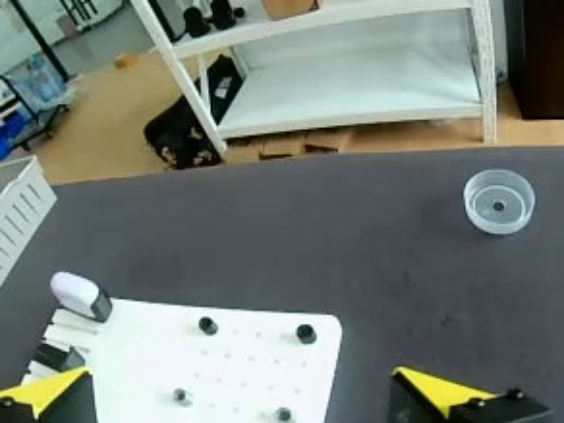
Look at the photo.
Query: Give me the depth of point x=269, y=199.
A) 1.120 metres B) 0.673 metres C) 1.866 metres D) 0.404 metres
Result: D) 0.404 metres
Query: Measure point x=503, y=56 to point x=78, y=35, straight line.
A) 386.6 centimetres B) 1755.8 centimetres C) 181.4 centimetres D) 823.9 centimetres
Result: A) 386.6 centimetres
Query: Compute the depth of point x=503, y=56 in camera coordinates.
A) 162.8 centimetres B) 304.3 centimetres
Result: A) 162.8 centimetres
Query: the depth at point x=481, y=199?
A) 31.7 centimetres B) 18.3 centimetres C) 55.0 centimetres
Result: A) 31.7 centimetres
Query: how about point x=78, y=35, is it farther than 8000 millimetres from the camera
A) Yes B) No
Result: B) No
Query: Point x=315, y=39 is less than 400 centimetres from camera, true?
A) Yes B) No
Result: A) Yes
